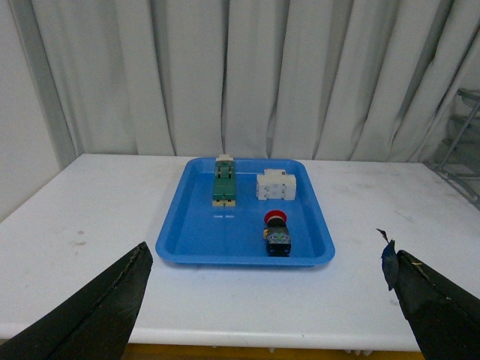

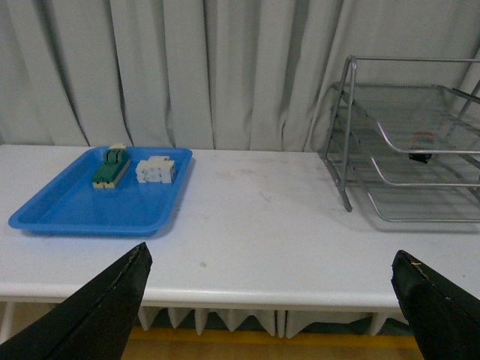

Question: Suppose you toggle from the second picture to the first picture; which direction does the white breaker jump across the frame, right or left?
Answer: Right

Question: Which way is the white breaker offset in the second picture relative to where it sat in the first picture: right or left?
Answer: Left

